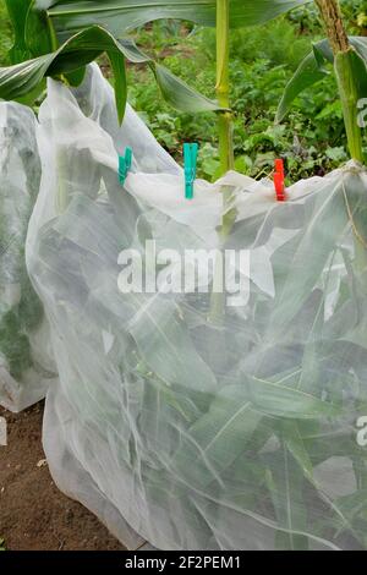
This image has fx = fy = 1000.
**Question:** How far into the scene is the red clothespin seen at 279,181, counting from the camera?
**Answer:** It's 4.4 ft away.

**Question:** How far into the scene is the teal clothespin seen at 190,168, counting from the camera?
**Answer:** I'd estimate 4.6 ft.

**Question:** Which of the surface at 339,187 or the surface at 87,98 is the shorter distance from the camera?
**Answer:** I'd say the surface at 339,187.

